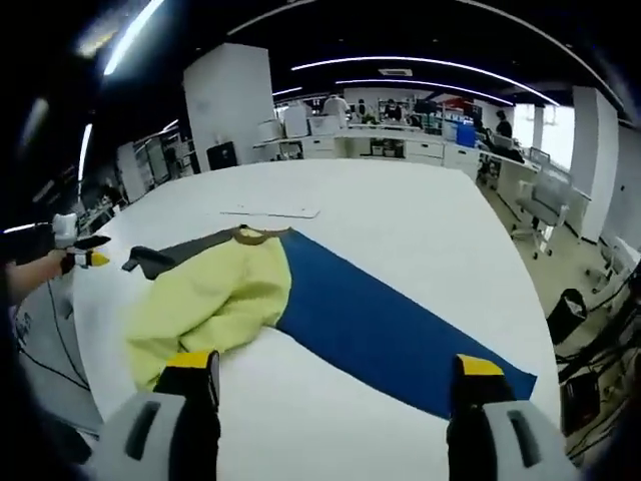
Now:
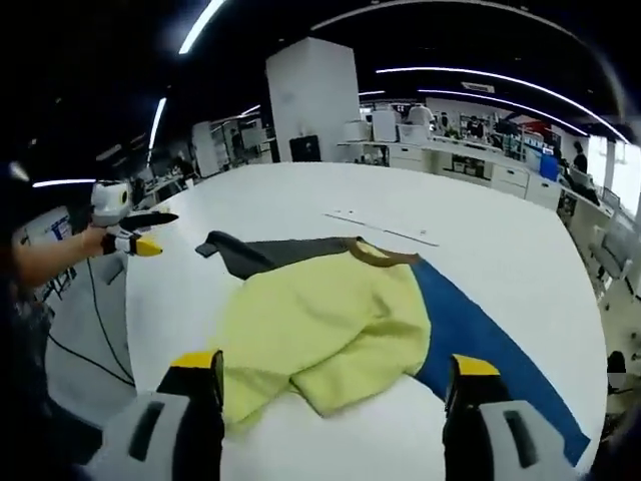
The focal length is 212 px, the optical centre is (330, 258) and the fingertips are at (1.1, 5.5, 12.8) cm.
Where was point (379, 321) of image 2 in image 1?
[244, 285]
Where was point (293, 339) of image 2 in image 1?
[183, 312]
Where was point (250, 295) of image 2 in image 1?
[157, 289]
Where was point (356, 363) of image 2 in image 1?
[225, 321]
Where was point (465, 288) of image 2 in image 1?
[334, 247]
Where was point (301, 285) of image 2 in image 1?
[193, 272]
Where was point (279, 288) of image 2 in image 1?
[178, 278]
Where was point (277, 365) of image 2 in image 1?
[170, 332]
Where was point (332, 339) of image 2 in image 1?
[208, 306]
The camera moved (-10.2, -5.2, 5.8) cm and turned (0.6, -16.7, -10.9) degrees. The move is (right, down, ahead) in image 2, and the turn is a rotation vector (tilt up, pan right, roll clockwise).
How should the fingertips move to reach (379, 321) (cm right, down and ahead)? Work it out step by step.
Same point in image 1: (244, 285)
Lens distortion: too large to triangulate
Depth ≈ 24.7 cm
Right of the camera ≈ 5.9 cm
Down from the camera ≈ 7.7 cm
From the fingertips = (right, down, depth) - fingertips = (5.9, 7.7, 24.7) - (1.1, 5.5, 12.8) = (4.8, 2.2, 11.9) cm
Between the fingers? no
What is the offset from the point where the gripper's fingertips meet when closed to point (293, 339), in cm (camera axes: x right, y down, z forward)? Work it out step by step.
Same point in image 1: (183, 312)
Lens distortion: large, but it mostly cancels out here
Corrected for the turn = (183, 312) rotated by (-0.6, 16.7, 10.9) degrees = (254, 287)
Disparity in y = 287 - 339 = -52 px
Pixels from centre = 287 - 258 = 29 px
Depth = (focal length × move down - pixels from centre × move ahead) / disparity = (212 × (-5.2) - 29 × 5.8) / (-52) = (-1102.4 - 168.2) / (-52) = -1270.6 / (-52) = 24.4 cm
Right of the camera ≈ -4.5 cm
Down from the camera ≈ 10.0 cm
From the fingertips = (right, down, depth) - fingertips = (-4.5, 10.0, 24.4) - (1.1, 5.5, 12.8) = (-5.6, 4.5, 11.6) cm
Between the fingers? no
